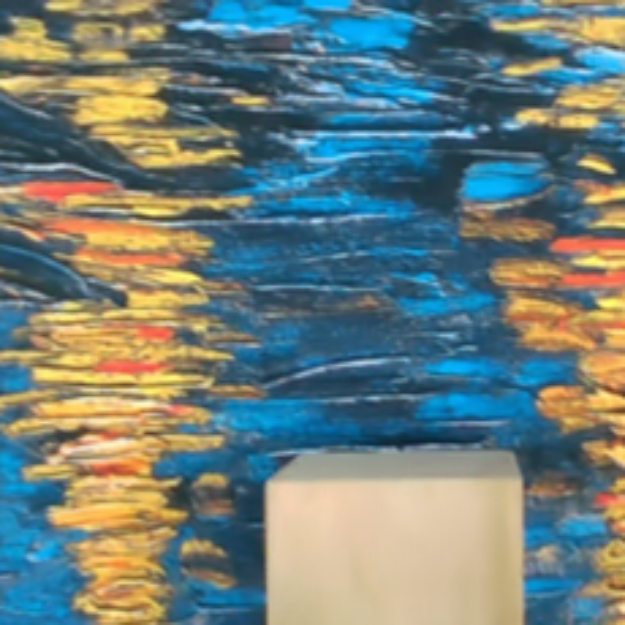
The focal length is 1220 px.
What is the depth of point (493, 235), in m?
0.33
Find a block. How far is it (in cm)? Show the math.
Position in the image: (392, 525)
Opposite edges: (267, 567), (523, 567)
Size in pixels = 523 − 267 = 256 px
True size ≈ 5.8 cm
Distance from the camera = focal length × true size ÷ size in pixels = 1220 × 5.8 ÷ 256 = 27.6 cm
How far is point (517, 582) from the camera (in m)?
0.28
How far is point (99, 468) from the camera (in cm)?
33.9
